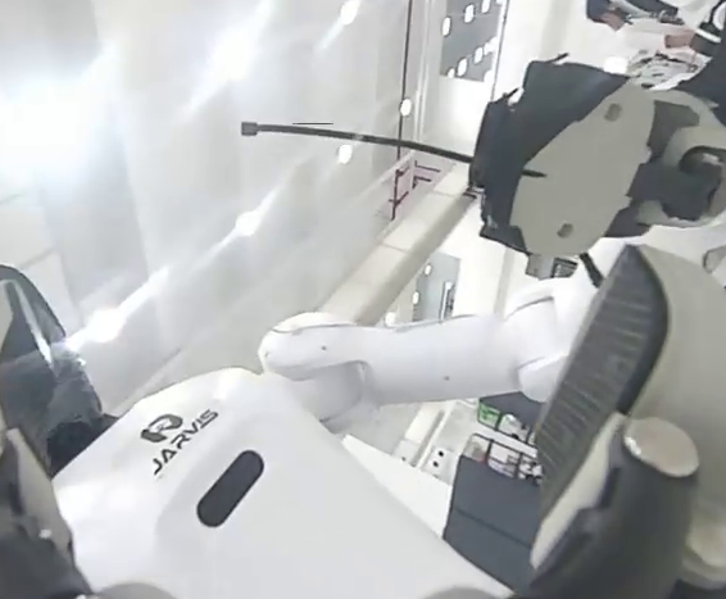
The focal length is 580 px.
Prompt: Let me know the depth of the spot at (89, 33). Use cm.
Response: Its depth is about 336.2 centimeters.

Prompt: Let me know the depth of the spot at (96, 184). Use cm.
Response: Its depth is about 410.4 centimeters.

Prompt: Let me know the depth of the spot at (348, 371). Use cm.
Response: Its depth is about 66.2 centimeters.

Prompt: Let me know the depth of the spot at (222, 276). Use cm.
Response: Its depth is about 569.7 centimeters.

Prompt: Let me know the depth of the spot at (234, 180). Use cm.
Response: Its depth is about 539.8 centimeters.

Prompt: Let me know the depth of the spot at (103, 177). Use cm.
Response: Its depth is about 409.3 centimeters.

